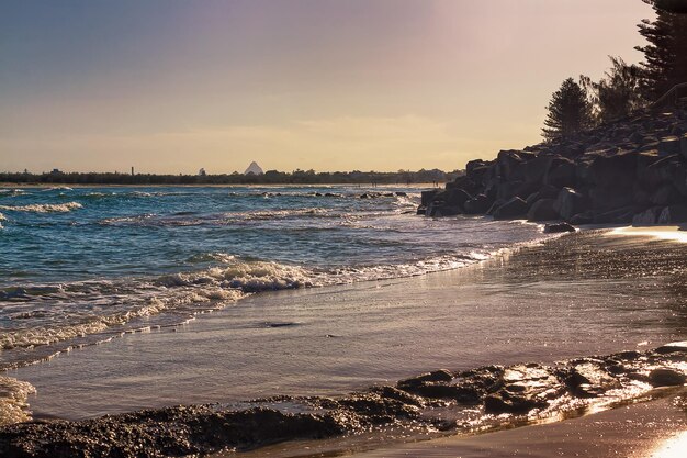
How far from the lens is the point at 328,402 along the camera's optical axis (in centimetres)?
495

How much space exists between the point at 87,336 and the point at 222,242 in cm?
1292

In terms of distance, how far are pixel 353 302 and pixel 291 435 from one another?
5612 mm

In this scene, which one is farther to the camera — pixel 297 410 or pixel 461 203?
pixel 461 203

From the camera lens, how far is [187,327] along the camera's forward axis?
8508mm

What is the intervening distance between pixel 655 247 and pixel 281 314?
854cm

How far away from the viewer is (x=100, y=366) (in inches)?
257

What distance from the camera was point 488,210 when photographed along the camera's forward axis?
1312 inches

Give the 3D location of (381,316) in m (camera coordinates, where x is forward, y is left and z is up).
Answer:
(8.69, -0.43, -1.00)

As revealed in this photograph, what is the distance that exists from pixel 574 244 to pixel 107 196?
174 feet

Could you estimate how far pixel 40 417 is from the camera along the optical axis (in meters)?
5.02

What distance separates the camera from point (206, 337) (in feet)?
25.4

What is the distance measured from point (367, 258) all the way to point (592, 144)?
65.9 ft

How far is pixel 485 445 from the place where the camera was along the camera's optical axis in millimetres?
4031

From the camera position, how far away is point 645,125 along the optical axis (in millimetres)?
31922

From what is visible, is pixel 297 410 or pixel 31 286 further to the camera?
pixel 31 286

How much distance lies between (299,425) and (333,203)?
51.5 meters

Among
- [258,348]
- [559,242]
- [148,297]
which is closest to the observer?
[258,348]

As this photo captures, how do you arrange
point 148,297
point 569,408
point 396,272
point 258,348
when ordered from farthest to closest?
point 396,272
point 148,297
point 258,348
point 569,408

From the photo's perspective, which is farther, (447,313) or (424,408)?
(447,313)

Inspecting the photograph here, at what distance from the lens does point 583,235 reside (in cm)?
1966

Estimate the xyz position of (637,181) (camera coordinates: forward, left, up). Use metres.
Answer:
(23.23, -8.92, 1.43)

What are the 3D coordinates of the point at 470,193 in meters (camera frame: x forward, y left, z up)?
(39.22, -6.50, 1.80)
